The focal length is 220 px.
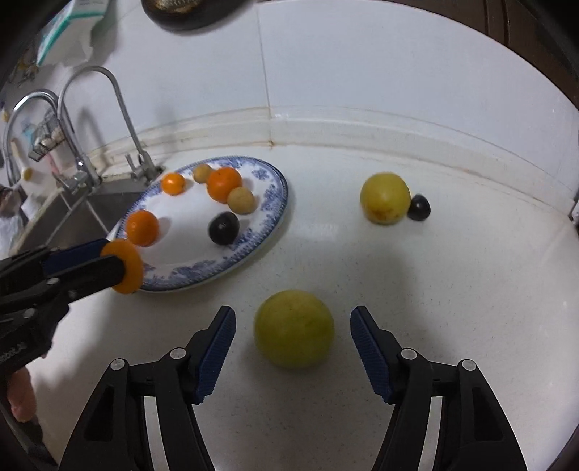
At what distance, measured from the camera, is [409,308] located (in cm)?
15.0

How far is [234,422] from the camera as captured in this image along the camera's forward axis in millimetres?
108

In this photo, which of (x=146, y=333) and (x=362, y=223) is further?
(x=362, y=223)

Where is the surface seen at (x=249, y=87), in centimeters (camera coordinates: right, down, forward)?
(-6.8, -25.2, 27.7)

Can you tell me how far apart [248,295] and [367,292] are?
0.09m

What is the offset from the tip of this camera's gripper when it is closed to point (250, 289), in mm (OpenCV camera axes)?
(-35, -5, 43)

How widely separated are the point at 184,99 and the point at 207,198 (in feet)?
0.77

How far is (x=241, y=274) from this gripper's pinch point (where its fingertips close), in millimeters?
70

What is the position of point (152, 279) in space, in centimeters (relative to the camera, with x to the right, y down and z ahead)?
(-12.5, 2.7, 17.0)

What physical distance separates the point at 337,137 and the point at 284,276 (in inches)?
9.52

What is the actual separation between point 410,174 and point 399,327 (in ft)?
0.72

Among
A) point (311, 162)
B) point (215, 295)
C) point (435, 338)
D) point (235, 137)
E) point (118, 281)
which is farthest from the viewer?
point (235, 137)

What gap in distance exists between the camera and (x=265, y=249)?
0.20 metres

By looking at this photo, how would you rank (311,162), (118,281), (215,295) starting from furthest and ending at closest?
(311,162)
(215,295)
(118,281)

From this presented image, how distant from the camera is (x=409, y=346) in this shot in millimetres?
131

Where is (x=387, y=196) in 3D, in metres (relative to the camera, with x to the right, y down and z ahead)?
(0.082, -0.046, 0.178)

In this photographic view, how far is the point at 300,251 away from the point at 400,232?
100 millimetres

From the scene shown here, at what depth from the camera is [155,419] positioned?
103mm

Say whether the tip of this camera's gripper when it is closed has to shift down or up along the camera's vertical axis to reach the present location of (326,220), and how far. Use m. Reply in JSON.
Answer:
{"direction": "up", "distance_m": 0.065}

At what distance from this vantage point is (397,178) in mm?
181

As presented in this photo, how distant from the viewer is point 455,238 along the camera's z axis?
0.19 metres

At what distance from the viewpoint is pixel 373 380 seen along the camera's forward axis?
7.5cm

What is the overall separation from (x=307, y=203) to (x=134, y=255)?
17.4cm

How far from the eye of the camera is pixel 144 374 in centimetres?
6.0

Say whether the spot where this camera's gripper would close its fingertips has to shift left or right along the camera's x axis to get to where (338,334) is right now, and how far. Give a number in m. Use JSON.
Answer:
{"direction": "right", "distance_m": 0.031}

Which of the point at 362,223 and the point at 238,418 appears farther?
the point at 362,223

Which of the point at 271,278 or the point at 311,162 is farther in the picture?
the point at 311,162
